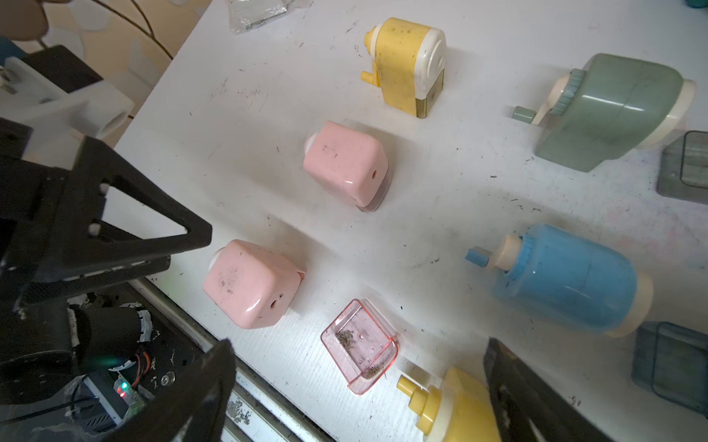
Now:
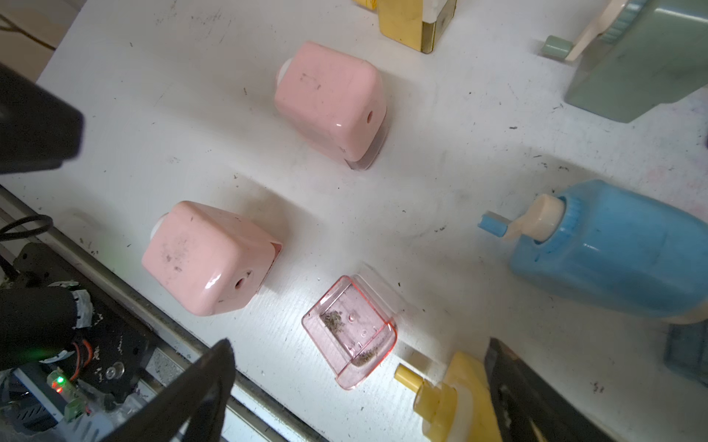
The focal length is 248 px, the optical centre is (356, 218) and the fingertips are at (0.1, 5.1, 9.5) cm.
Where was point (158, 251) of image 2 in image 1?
[215, 278]
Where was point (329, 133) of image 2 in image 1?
[343, 188]
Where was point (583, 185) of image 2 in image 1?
[536, 227]
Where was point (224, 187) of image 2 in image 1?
[258, 226]
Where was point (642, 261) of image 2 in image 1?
[575, 286]
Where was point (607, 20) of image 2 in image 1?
[553, 101]
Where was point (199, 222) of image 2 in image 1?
[246, 256]
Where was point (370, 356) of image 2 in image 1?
[377, 370]
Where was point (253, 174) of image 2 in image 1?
[283, 215]
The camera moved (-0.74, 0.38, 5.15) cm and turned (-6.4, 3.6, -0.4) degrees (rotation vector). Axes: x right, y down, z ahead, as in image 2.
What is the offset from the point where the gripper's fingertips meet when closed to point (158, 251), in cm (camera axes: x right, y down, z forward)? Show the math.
In image 1: (215, 278)
Lens distortion: small
With the camera's turn undone = (215, 278) rotated by (6.4, -3.6, 0.4) degrees = (196, 250)
Disparity in x = 196 - 158 = 38 px
Pixels from centre = 196 - 356 = -160 px
Depth = (focal length × move right - pixels from centre × move ahead) / disparity = (248 × (-0.74) - (-160) × 5.15) / 38 = (-183.52 - (-824)) / 38 = 640.48 / 38 = 16.9 cm
Right of the camera ≈ -13.6 cm
Down from the camera ≈ 2.1 cm
From the fingertips = (right, down, depth) - fingertips = (-13.6, 2.1, 16.9) - (0.1, 5.1, 9.5) = (-13.7, -3.0, 7.4) cm
Would the fingertips close on that exact spot? no
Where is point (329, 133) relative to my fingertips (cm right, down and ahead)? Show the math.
In image 1: (343, 188)
Lens distortion: small, but non-square pixels can throw off triangulation
Depth ≈ 17.4 cm
Right of the camera ≈ -1.9 cm
Down from the camera ≈ -5.5 cm
From the fingertips = (right, down, depth) - fingertips = (-1.9, -5.5, 17.4) - (0.1, 5.1, 9.5) = (-2.0, -10.6, 7.9) cm
Would the fingertips close on that exact spot? no
